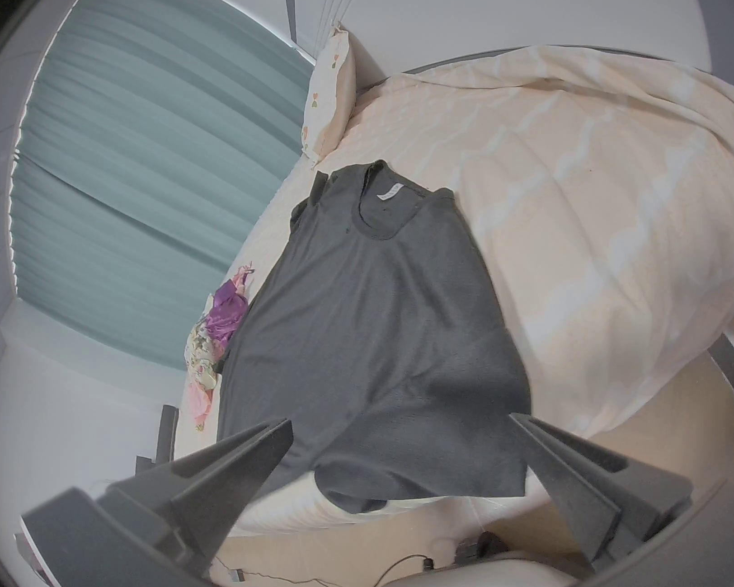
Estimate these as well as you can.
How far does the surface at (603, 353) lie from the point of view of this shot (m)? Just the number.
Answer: 0.076
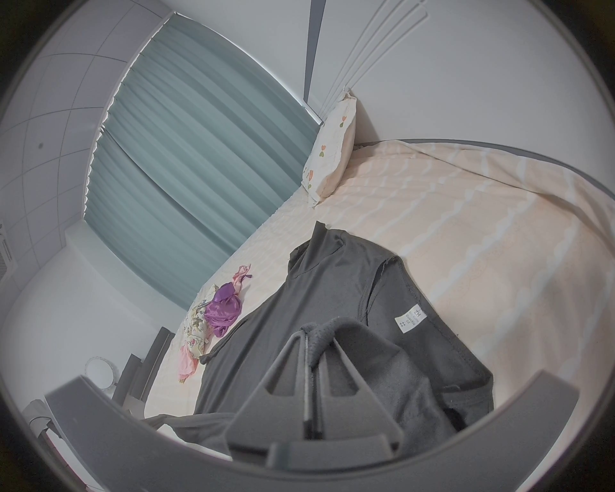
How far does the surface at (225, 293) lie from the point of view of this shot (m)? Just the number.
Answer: 0.520
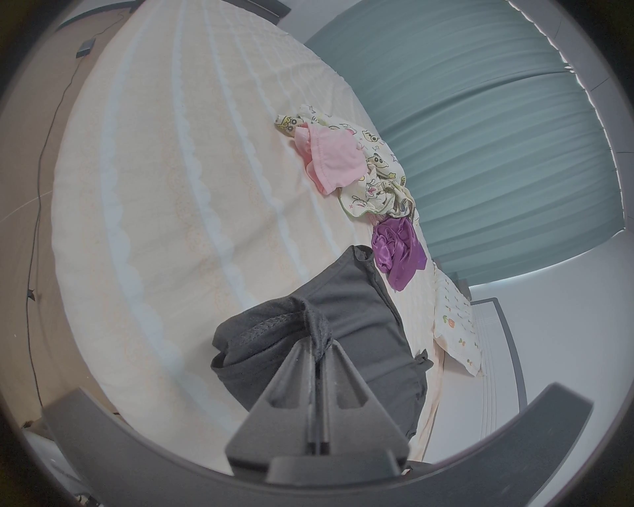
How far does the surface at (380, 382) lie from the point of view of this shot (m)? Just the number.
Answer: 0.252
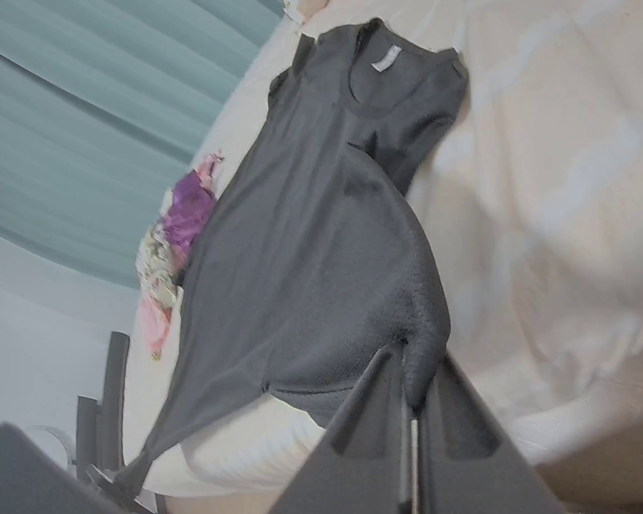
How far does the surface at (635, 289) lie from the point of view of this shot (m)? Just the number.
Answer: 0.072
